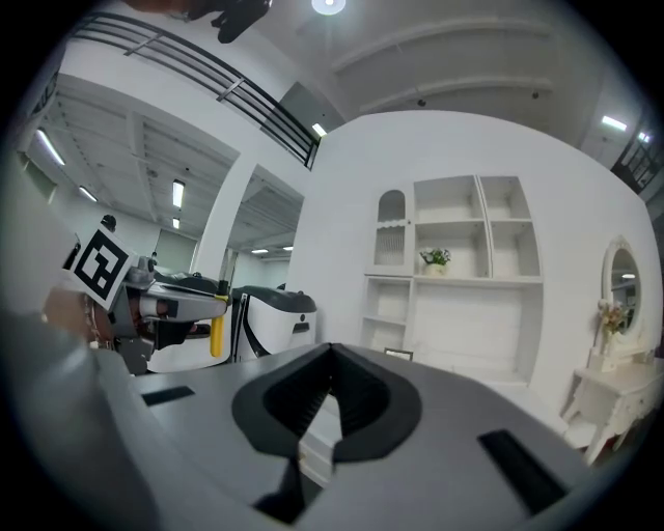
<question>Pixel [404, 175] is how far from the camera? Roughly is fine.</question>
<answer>Estimated at 120 cm.</answer>
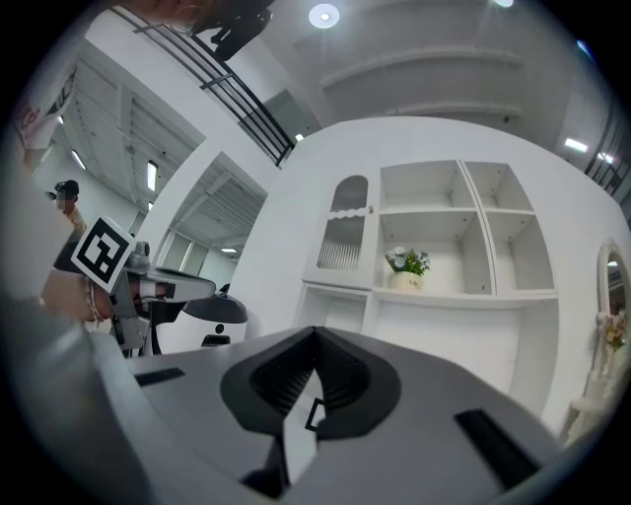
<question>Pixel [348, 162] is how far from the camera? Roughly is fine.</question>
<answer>Estimated at 124 cm.</answer>
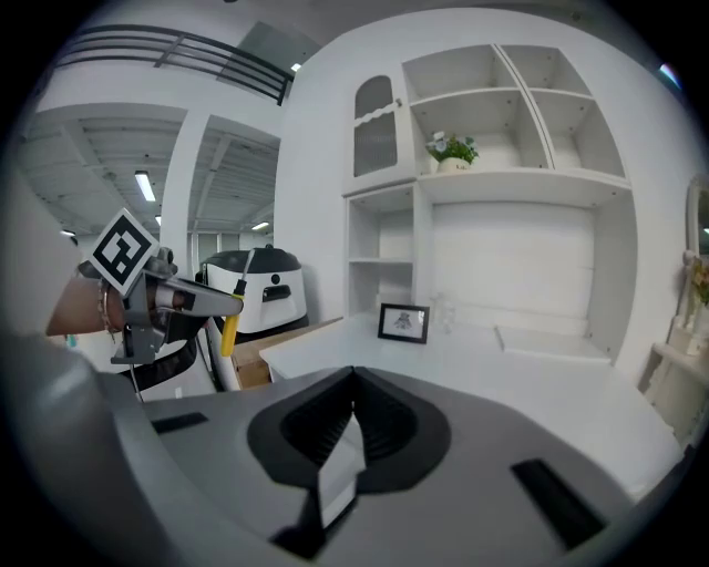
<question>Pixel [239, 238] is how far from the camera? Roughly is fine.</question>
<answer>Estimated at 572 cm.</answer>
